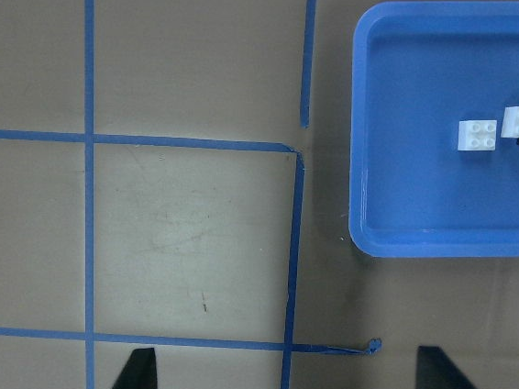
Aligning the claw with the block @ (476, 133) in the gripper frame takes 22 cm right and 10 cm up.
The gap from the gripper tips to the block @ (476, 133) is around 39 cm.
